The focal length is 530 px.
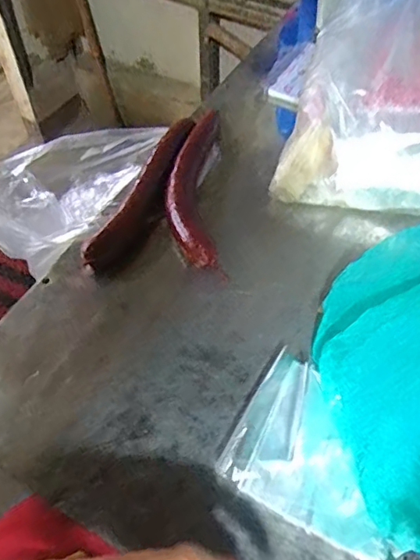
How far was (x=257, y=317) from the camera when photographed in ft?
2.087

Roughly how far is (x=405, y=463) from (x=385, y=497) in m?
0.037

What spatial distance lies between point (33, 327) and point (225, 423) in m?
0.254

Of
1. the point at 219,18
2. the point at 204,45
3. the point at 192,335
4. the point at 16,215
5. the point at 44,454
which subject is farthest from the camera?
the point at 204,45

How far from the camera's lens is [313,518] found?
19.41 inches

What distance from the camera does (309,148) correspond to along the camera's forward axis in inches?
27.36

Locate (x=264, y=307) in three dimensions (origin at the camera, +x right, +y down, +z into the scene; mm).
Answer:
(66, 34, 643)

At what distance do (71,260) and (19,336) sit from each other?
0.113 meters

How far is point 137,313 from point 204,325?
8.3cm

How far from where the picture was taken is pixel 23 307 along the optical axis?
2.094 feet

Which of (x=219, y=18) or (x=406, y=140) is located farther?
(x=219, y=18)

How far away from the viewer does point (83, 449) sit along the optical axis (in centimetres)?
53.9

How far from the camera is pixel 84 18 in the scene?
1.686 meters

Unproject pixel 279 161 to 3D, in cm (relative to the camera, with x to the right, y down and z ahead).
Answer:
(9.4, -15.8, 71.3)

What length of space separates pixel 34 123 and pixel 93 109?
21.2cm

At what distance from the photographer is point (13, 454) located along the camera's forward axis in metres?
0.545

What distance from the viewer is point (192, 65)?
1.738m

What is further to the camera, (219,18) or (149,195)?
(219,18)

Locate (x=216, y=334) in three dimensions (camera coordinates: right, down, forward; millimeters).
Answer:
(8, 64, 623)

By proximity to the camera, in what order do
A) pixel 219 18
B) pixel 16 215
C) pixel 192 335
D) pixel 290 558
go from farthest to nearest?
pixel 219 18 → pixel 16 215 → pixel 192 335 → pixel 290 558

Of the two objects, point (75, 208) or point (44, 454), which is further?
point (75, 208)

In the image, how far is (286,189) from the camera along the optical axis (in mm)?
699

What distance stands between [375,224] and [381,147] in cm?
10.1
